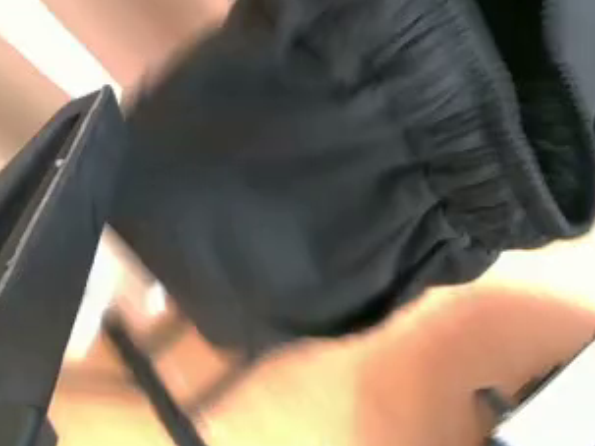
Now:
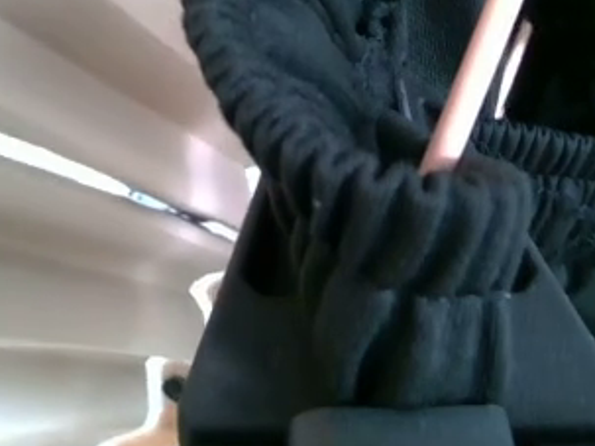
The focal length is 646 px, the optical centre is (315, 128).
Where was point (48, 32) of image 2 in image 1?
out of view
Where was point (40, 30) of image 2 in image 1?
out of view
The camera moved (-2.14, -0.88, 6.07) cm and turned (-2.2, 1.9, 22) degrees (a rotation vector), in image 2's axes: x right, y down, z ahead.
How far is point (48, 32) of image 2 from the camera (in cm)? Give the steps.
Same point in image 1: out of view, so can't triangulate
Estimated depth: about 74.4 cm
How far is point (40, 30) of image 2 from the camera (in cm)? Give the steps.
Same point in image 1: out of view, so can't triangulate
Estimated depth: about 73.5 cm
